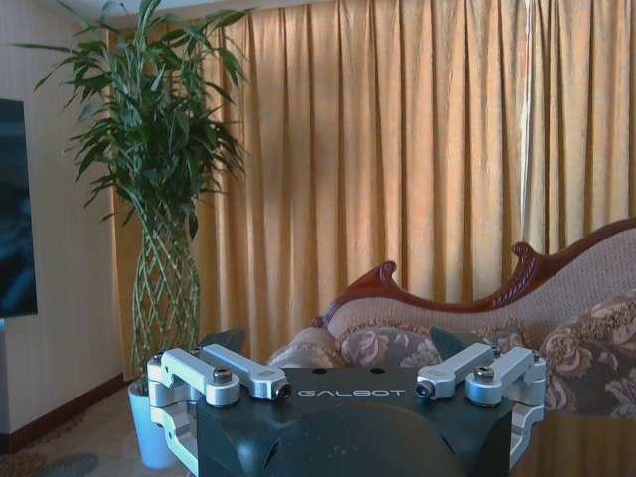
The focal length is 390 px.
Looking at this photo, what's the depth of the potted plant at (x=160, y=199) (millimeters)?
about 1732 mm
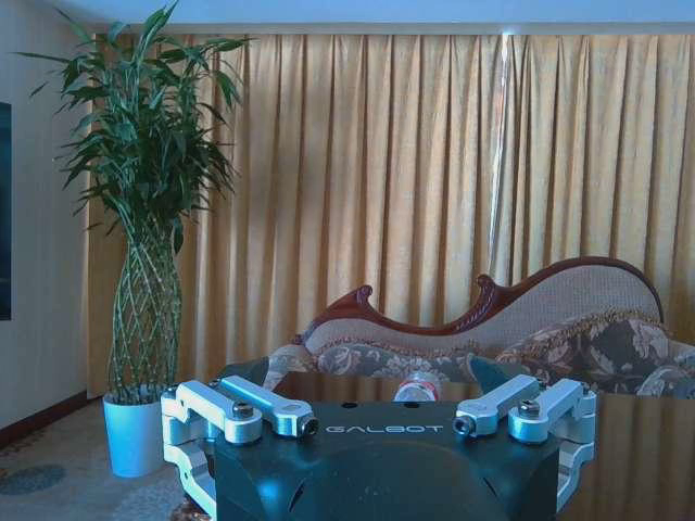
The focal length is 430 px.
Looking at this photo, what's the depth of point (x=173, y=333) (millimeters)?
about 2010 mm
